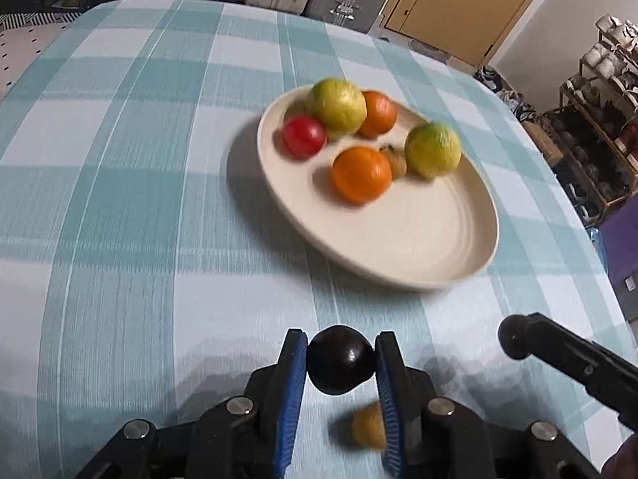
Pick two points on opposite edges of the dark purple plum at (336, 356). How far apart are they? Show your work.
Physical size ~ 2.4 cm
Endpoints: (322, 330), (355, 388)
Apparent size = sqrt((355 - 322)**2 + (388 - 330)**2) = 67 px
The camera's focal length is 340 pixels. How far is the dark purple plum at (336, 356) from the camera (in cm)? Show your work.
Depth = focal length * physical size / apparent size = 340 * 2.4 / 67 = 12.2 cm
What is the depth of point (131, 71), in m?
0.234
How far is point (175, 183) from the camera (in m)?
0.196
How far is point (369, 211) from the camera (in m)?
0.243
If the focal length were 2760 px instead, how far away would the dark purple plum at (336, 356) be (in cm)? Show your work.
Depth = focal length * physical size / apparent size = 2760 * 2.4 / 67 = 98.9 cm
